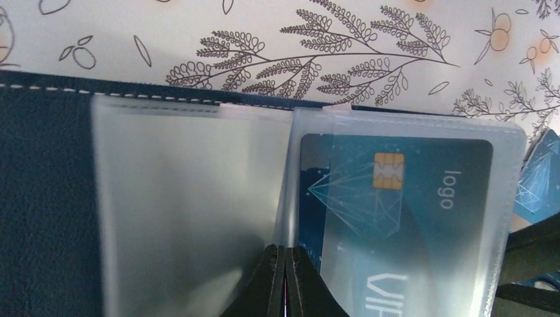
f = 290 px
Find the distance between the point at 454,66 and the camera. ~115 mm
Work out how far the point at 411,30 is from the camera's viewpoint. ~105 mm
The point at 75,84 to the point at 454,66, how far? ~132 mm
How far does the point at 75,84 lie from the point of view of this shot? ~73 mm
Camera-to-point at 61,299 range? ~80 mm
Range to the point at 435,169? ~86 mm
